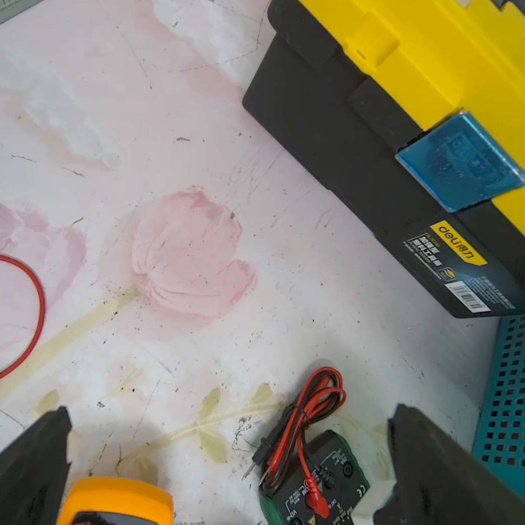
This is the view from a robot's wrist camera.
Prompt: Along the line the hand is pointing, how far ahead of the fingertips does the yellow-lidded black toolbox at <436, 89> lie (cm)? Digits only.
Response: 17.8

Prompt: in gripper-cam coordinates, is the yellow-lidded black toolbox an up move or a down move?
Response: up

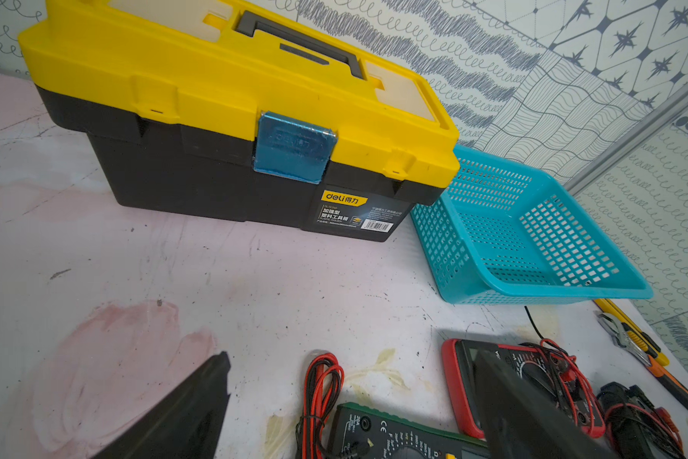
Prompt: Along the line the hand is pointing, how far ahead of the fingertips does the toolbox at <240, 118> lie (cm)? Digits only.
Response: 15.5

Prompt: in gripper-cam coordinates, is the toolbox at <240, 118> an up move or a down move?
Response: up

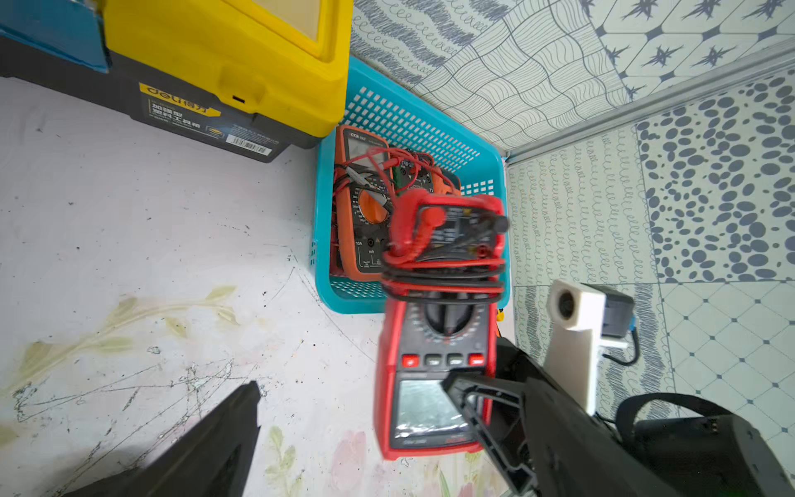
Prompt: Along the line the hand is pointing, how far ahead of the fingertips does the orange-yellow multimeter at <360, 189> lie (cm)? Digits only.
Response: 25.1

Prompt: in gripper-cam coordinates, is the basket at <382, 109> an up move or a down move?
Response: up

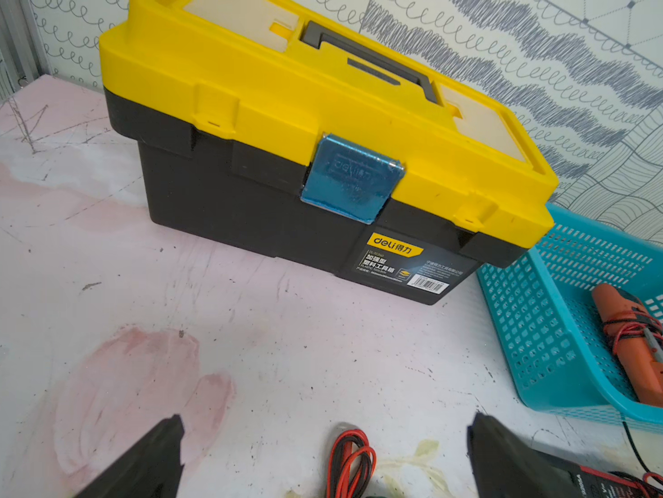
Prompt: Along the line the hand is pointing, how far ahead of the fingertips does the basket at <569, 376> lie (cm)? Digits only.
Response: 13.9

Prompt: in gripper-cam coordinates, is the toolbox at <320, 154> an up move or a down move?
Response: up

